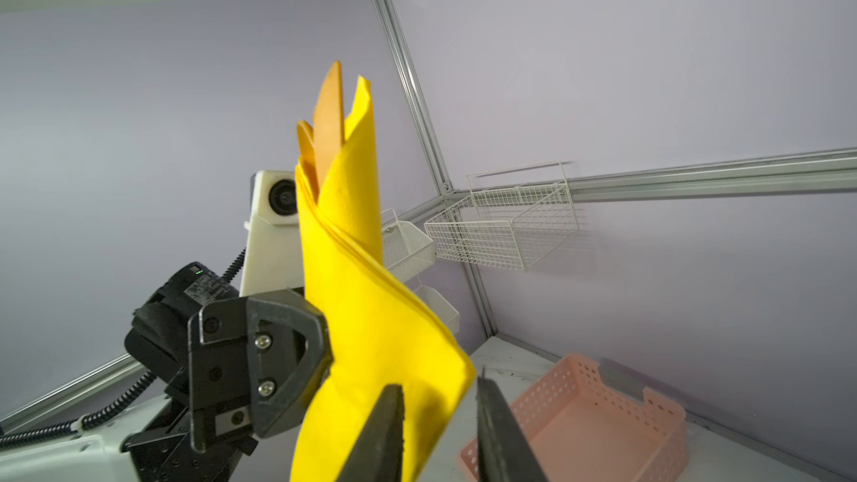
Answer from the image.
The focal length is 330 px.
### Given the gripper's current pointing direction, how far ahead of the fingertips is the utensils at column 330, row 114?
6.9 centimetres

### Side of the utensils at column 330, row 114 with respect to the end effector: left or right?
left

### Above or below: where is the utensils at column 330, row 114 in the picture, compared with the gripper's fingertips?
above

